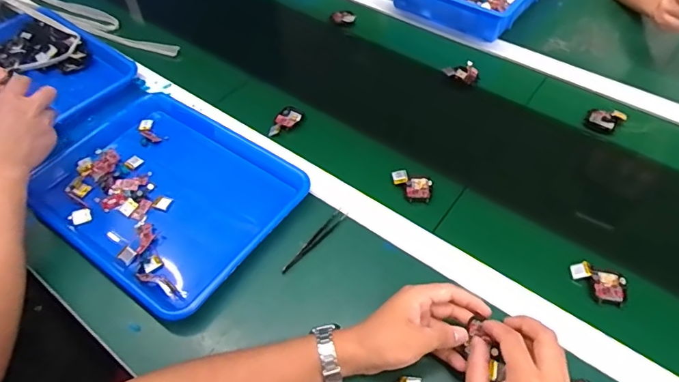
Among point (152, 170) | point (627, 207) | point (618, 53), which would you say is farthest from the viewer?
point (627, 207)

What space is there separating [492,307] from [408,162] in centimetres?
34.7

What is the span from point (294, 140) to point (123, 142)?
0.818 ft

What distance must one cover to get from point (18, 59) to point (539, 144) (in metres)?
1.173

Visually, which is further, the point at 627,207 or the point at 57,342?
the point at 627,207

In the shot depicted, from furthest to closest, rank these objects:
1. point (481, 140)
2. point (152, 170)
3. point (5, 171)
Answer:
point (481, 140) → point (152, 170) → point (5, 171)

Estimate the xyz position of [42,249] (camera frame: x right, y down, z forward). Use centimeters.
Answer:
(-38.3, 7.5, 58.8)

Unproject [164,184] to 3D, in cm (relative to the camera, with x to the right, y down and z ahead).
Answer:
(-23.9, -0.9, 62.2)

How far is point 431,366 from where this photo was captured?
0.475m

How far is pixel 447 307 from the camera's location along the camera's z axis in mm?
461

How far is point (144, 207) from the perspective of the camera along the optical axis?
0.599 m

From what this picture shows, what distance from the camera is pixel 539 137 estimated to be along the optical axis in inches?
47.83

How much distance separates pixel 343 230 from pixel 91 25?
2.114 feet

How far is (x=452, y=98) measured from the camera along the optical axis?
1381 millimetres

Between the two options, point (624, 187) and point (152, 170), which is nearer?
point (152, 170)

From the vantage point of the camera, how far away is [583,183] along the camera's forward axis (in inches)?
45.47

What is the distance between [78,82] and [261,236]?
477 millimetres

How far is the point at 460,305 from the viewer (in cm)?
44.9

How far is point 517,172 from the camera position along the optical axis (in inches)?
49.99

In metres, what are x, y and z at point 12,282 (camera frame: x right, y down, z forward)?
(-0.361, 0.101, 0.504)

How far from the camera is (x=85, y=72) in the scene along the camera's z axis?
30.62 inches

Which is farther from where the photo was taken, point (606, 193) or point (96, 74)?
point (606, 193)

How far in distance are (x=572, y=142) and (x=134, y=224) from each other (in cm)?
104.7
